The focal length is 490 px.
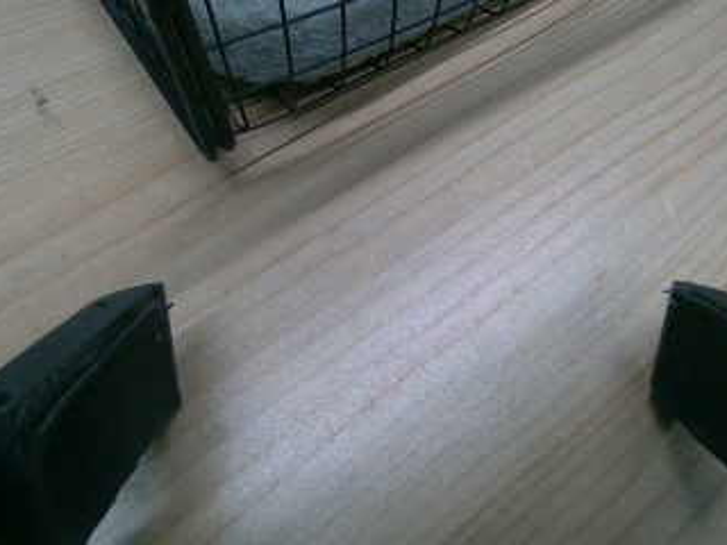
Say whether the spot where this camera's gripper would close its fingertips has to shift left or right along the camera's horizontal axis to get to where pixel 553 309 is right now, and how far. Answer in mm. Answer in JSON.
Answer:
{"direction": "right", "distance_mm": 31}

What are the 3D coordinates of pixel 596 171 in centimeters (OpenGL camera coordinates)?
(5.8, 2.5, -12.2)

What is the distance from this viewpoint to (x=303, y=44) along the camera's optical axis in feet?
0.376

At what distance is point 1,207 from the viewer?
119 mm

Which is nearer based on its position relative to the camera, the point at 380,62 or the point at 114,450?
the point at 114,450

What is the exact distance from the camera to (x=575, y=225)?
0.115 meters

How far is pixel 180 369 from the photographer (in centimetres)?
10.1

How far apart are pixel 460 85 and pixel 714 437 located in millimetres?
101

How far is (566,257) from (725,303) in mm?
40

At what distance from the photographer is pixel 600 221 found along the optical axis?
11.5 centimetres

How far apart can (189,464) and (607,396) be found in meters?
0.082

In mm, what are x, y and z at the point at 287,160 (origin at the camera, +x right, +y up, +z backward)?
(-19, 28, -124)

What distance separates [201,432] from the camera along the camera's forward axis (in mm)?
95

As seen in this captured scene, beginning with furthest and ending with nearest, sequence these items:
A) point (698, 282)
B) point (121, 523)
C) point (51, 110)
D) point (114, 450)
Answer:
point (51, 110) > point (698, 282) > point (121, 523) > point (114, 450)

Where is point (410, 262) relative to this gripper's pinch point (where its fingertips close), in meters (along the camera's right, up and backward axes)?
(0.001, 0.010, 0.003)

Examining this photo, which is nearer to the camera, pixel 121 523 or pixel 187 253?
pixel 121 523

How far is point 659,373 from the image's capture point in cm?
9.1

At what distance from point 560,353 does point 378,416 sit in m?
0.039

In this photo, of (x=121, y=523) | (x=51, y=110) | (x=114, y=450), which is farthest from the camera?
(x=51, y=110)

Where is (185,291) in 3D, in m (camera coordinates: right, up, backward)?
(-0.039, -0.004, -0.108)

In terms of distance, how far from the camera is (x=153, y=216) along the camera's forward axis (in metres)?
0.117

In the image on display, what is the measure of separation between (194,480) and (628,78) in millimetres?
147

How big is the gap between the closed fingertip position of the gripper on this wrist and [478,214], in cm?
2.8

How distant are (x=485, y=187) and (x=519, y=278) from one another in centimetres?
2.5

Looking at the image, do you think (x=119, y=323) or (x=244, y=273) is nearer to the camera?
(x=119, y=323)

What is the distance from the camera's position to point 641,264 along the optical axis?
11.0 centimetres

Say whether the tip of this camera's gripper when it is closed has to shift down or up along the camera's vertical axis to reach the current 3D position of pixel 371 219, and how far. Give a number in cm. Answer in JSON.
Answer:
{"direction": "up", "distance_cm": 2.0}
